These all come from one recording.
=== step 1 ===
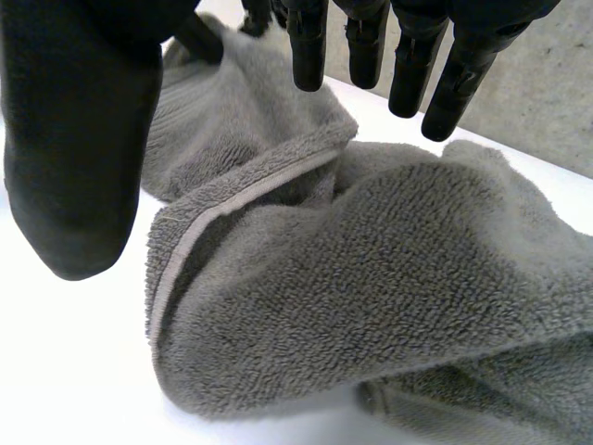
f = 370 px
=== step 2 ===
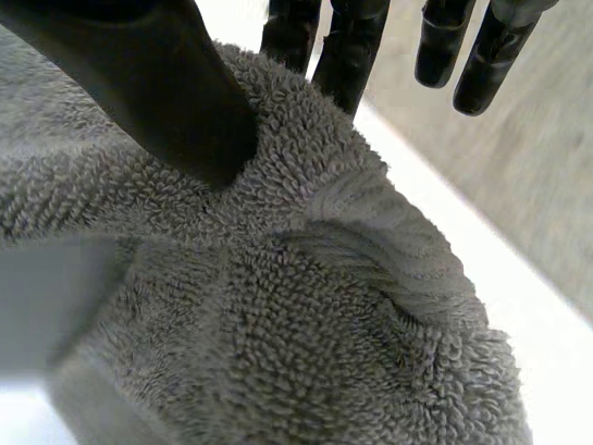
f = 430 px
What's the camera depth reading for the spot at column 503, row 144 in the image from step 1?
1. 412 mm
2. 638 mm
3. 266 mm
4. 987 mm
2.

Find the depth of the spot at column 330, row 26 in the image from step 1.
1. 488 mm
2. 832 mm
2.

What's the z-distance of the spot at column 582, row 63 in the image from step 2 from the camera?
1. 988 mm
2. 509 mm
2.

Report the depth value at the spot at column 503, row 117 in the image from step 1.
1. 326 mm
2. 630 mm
2.

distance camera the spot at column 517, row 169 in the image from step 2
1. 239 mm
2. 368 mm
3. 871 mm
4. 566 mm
4.

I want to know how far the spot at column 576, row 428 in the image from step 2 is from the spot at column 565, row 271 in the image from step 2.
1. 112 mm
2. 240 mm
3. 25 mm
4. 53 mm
2.

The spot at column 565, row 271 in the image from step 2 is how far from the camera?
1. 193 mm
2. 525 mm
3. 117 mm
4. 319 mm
2.

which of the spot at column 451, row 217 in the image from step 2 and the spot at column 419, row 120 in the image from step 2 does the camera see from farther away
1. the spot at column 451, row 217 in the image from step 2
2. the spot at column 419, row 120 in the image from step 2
2.

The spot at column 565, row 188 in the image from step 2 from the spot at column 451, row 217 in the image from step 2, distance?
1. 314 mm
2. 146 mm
2.

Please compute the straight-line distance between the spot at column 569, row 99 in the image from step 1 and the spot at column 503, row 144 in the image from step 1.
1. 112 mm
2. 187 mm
1.

